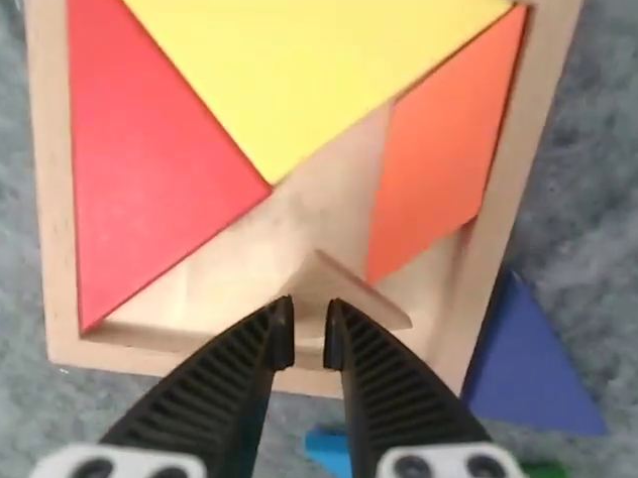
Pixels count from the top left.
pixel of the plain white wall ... Not found
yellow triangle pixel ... <300, 68>
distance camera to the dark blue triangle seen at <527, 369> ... 135 millimeters
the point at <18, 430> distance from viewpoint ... 156 millimeters
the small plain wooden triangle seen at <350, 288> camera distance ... 131 millimeters
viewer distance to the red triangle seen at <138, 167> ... 114 millimeters
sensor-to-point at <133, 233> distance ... 121 millimeters
